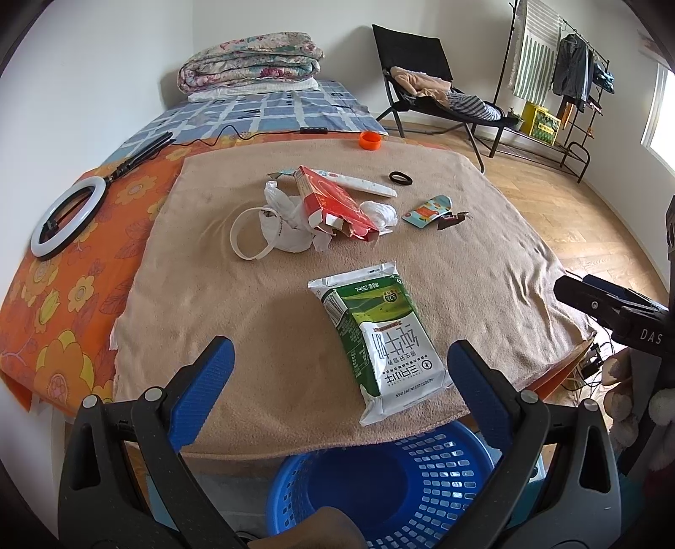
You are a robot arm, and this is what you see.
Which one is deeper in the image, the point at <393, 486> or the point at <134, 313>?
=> point at <393, 486>
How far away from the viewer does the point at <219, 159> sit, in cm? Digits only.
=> 44.2
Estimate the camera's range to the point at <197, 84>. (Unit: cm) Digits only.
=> 90.2
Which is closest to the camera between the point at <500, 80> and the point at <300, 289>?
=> point at <300, 289>
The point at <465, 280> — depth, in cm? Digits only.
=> 29.7
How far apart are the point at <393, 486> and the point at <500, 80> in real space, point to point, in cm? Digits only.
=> 212.8
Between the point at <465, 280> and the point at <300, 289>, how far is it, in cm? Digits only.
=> 19.9
